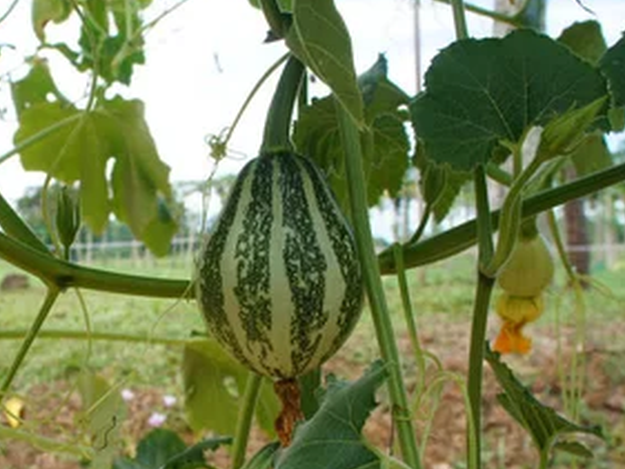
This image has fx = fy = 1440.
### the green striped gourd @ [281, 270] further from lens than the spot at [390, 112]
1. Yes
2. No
2

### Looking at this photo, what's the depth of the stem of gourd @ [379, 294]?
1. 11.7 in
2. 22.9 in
2

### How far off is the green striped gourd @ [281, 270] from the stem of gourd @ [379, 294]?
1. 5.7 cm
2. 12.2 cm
1

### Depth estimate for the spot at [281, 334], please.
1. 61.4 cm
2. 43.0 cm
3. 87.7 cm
1

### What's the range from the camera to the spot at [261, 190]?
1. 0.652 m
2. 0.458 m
1

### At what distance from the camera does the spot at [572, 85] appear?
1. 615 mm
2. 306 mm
1

